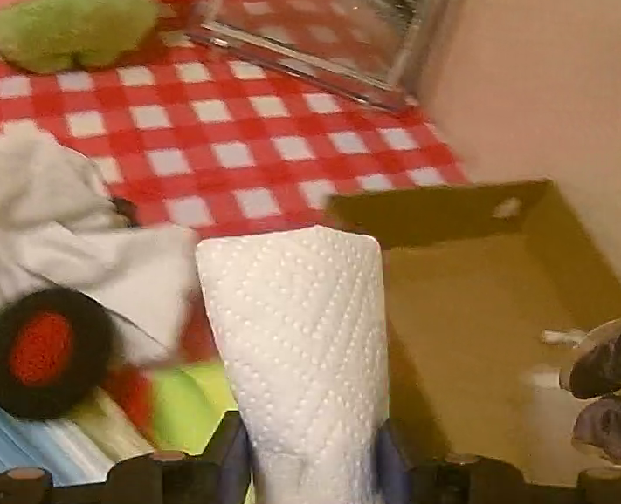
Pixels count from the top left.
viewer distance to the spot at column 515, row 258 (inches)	20.8
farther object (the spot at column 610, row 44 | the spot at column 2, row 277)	spot at column 610, row 44
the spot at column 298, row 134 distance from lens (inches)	21.9
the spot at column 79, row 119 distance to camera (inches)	19.6
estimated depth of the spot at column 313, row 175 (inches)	20.8
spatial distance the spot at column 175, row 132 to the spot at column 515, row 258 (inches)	11.8
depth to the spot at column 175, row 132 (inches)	20.4
